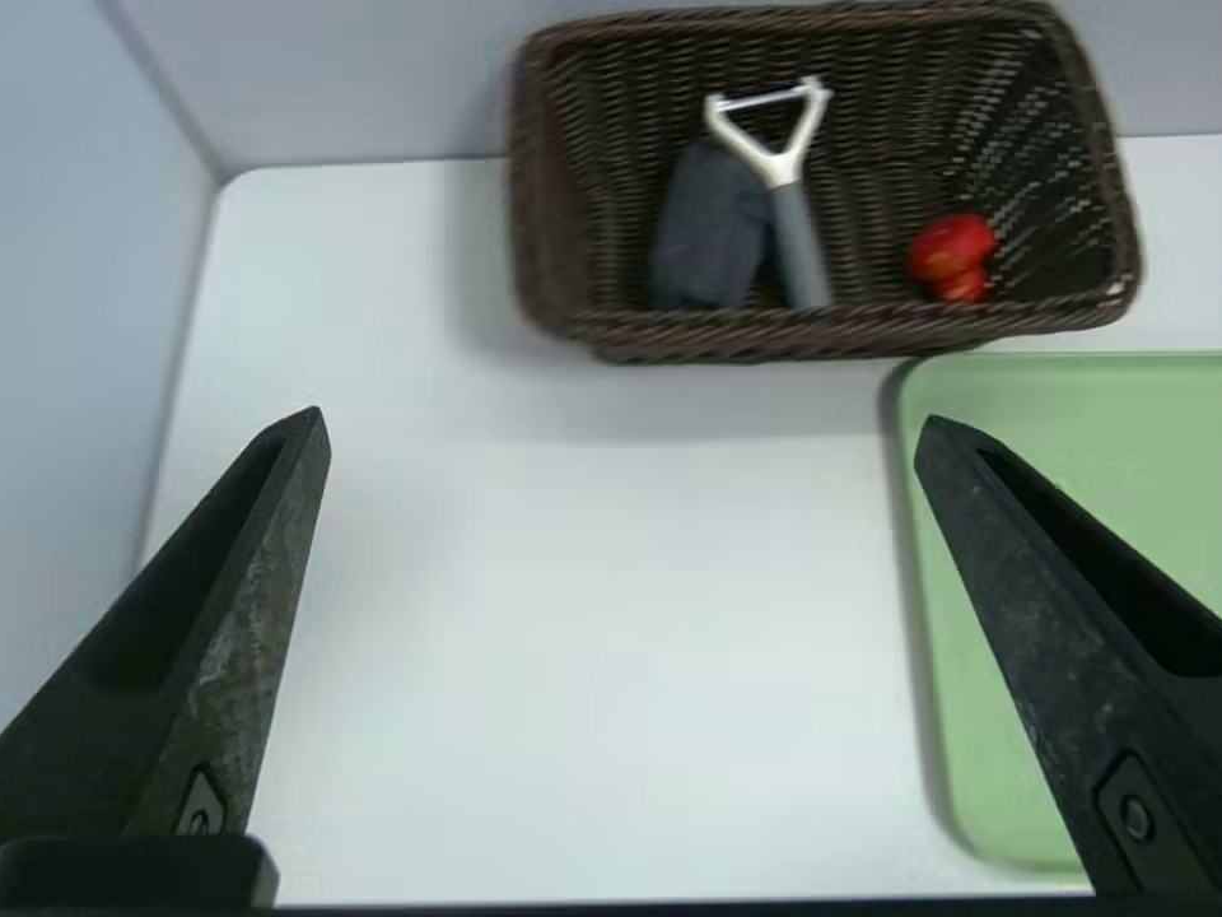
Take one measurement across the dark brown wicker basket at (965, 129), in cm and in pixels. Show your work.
Real size ~ 29.6 cm
Edges: (509, 194), (1120, 168)
Size in pixels = sqrt((1120 - 509)**2 + (194 - 168)**2) = 612 px
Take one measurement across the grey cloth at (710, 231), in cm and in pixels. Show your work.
Real size ~ 5.9 cm
Edges: (660, 217), (764, 246)
Size in pixels = sqrt((764 - 660)**2 + (246 - 217)**2) = 108 px
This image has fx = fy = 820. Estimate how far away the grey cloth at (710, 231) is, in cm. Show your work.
Distance from the camera = focal length * real size / size in pixels = 820 * 5.9 / 108 = 44.8 cm
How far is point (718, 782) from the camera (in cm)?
39.9
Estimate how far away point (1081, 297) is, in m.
0.370
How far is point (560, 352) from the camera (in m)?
0.497
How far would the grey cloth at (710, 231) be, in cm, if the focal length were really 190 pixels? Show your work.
Distance from the camera = focal length * real size / size in pixels = 190 * 5.9 / 108 = 10.4 cm
